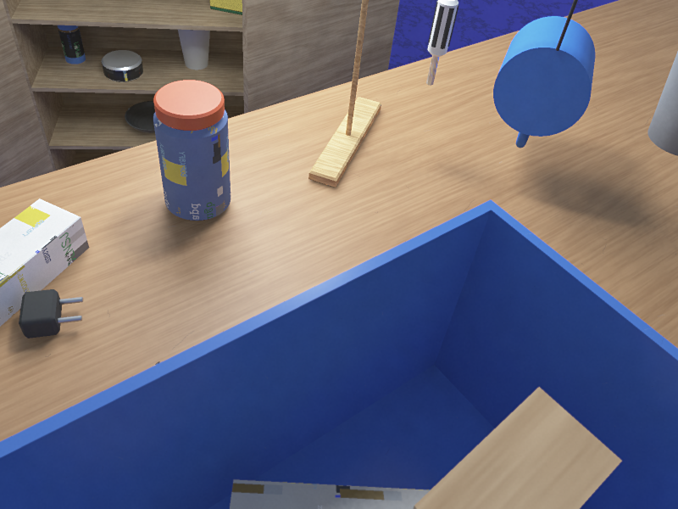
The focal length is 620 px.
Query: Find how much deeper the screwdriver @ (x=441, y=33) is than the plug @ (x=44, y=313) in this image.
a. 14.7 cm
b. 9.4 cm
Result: b
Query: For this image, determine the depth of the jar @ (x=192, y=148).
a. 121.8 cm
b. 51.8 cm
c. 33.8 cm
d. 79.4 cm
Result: b
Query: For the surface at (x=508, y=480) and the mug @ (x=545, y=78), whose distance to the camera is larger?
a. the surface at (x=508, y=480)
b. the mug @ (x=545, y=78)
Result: b
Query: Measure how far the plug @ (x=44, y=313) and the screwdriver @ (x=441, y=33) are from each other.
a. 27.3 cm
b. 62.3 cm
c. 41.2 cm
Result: c
